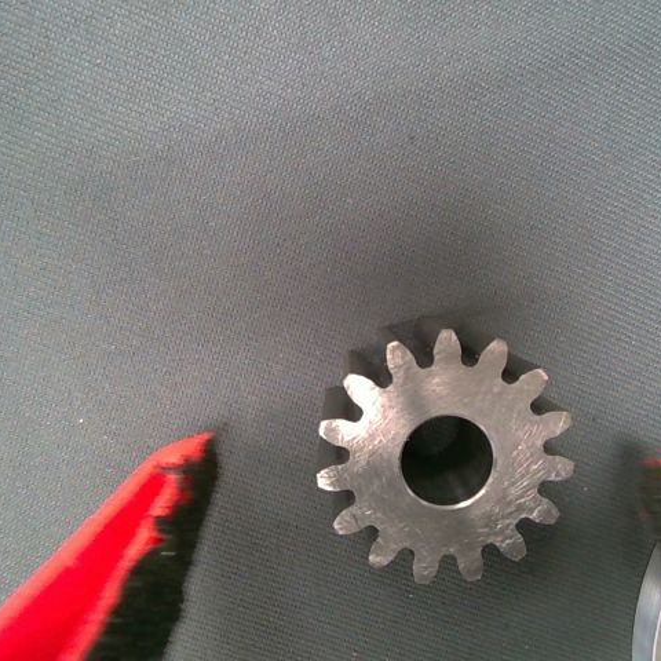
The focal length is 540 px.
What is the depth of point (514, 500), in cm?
9.3
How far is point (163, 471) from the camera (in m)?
0.081
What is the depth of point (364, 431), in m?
0.090
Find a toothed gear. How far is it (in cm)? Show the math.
Pixel: (473, 393)
Edge pixels: (437, 338), (449, 553)
Span in the image = sqrt((449 - 437)^2 + (553 - 338)^2) = 215 px
Real span: about 3.8 cm
Depth = focal length * real span / span in the image = 540 * 3.8 / 215 = 9.5 cm
